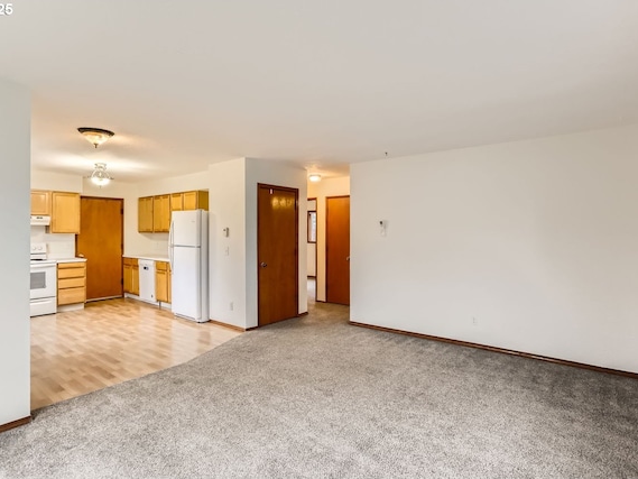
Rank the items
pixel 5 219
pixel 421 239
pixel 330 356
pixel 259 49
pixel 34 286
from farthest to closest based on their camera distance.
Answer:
pixel 34 286
pixel 421 239
pixel 330 356
pixel 5 219
pixel 259 49

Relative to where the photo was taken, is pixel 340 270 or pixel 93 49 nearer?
pixel 93 49

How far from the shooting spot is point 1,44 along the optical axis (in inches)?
81.2

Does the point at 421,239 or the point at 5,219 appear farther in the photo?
the point at 421,239

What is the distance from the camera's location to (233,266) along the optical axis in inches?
207

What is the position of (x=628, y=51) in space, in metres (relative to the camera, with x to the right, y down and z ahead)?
(1.78, -1.08, 2.08)

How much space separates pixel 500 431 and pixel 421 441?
0.60 meters

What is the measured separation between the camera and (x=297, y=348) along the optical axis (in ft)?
14.2

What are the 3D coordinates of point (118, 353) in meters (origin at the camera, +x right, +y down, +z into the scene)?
(-2.26, 1.29, 4.11)

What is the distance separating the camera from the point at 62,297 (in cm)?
626

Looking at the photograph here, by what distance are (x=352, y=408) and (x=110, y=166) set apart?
5306 millimetres

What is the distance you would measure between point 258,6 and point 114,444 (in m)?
2.68

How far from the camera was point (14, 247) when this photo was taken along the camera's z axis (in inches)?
102

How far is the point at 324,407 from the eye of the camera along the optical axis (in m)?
2.83

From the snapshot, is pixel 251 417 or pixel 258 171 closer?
pixel 251 417

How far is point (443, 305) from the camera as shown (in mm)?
4648

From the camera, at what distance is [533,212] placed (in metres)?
4.01

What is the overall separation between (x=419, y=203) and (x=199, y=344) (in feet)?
11.0

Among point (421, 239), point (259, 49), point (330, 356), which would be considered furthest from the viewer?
point (421, 239)

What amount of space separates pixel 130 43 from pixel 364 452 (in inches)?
109

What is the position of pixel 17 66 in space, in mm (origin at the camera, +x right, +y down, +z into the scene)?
(-1933, -1107, 2340)

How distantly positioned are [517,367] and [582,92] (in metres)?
2.63

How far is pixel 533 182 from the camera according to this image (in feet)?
13.1
